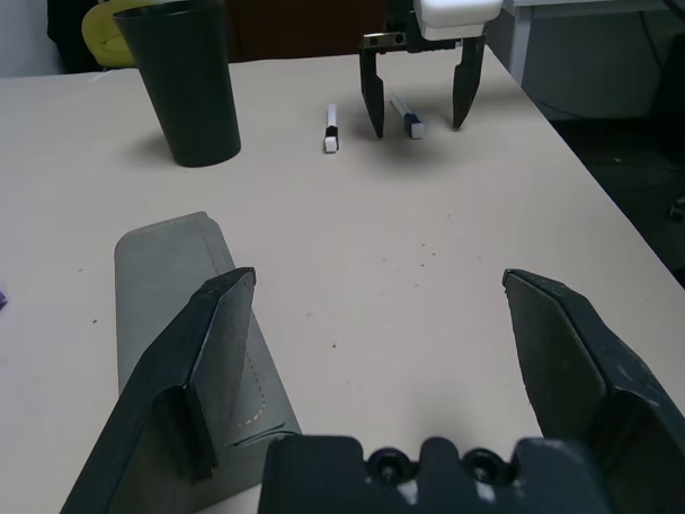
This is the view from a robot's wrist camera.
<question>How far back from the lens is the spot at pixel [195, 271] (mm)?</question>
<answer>215 mm</answer>
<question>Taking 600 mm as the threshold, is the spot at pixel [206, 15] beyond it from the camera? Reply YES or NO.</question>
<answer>NO</answer>
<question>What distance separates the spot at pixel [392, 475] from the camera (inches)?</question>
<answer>2.4 in</answer>
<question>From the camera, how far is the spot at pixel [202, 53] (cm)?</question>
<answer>32.7 cm</answer>
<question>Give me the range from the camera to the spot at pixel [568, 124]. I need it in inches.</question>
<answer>78.9 in</answer>
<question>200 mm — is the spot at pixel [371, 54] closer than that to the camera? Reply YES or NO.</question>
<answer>NO</answer>
